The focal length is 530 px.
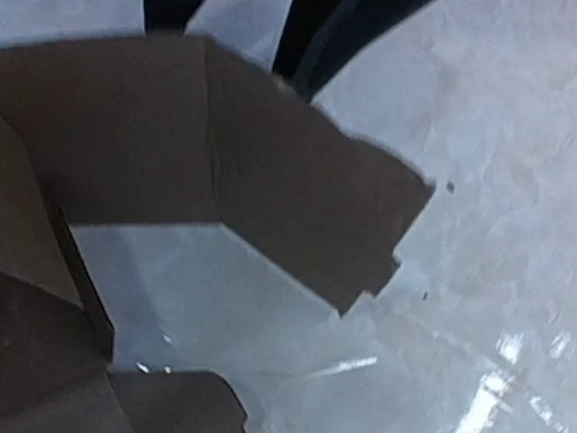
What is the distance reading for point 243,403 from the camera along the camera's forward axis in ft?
0.59

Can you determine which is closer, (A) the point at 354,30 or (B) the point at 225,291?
(A) the point at 354,30

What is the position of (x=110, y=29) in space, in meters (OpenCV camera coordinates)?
(-0.088, -0.093, 0.241)

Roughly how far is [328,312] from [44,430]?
115mm

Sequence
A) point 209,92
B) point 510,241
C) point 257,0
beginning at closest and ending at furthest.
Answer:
point 209,92
point 510,241
point 257,0

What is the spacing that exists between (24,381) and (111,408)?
0.114ft

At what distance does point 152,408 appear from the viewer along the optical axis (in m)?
0.17

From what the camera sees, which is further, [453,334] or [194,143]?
[453,334]

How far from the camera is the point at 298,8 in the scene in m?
0.14

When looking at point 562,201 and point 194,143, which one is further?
point 562,201

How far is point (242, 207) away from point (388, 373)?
0.271ft

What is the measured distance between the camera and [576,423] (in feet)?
0.62

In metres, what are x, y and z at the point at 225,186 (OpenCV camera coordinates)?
(-0.021, -0.010, 0.172)

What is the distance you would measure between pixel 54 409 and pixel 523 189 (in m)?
0.22

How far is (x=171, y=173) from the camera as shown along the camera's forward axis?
168 millimetres

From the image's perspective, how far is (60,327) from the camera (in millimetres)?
180

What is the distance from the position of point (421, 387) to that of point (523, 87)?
0.17m

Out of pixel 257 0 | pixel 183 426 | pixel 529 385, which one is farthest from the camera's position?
pixel 257 0

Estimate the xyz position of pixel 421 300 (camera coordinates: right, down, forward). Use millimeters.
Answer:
(53, 33, 204)

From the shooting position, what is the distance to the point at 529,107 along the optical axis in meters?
0.26

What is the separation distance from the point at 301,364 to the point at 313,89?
9.7 centimetres

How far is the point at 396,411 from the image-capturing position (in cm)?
18.4

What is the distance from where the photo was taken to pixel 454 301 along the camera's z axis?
0.673ft
